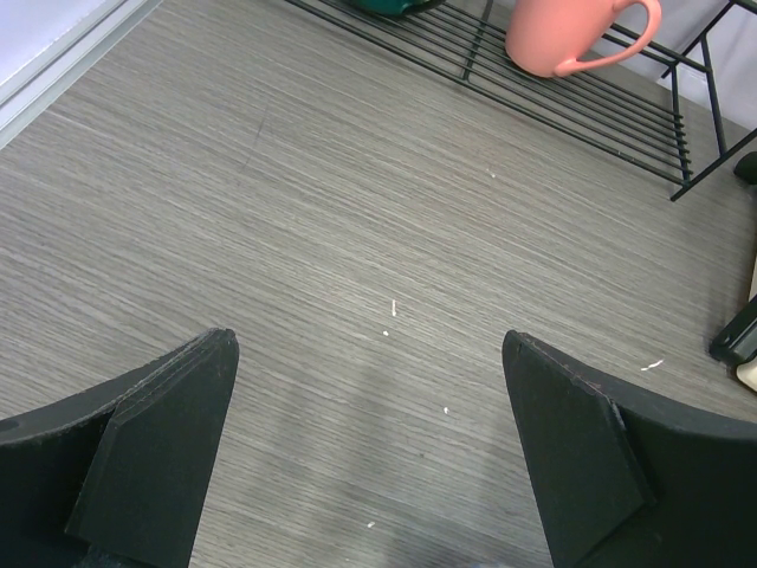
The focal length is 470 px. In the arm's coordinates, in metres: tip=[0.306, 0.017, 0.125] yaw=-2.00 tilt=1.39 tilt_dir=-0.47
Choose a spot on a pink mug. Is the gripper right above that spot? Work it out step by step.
Pink mug: at (550, 32)
Where the gripper would land: (317, 419)
Offset right in the image ≈ 0.152 m
Offset up in the image ≈ 0.290 m
Image right, in the arm's axes = (cos(yaw), sin(yaw)) = (cos(-2.00), sin(-2.00)) = (-0.416, -0.909)
Image up, in the arm's axes = (-sin(yaw), cos(yaw)) = (0.909, -0.416)
Move = offset right · image right + offset up · image up = 0.152 · (-0.416, -0.909) + 0.290 · (0.909, -0.416) = (0.200, -0.259) m
Goal = tip + move = (0.306, 0.017) + (0.200, -0.259) = (0.506, -0.242) m
Length of the move = √(0.200² + (-0.259)²) = 0.327 m
Lined up (within 0.02 m)? 0.327 ≥ 0.02, so no
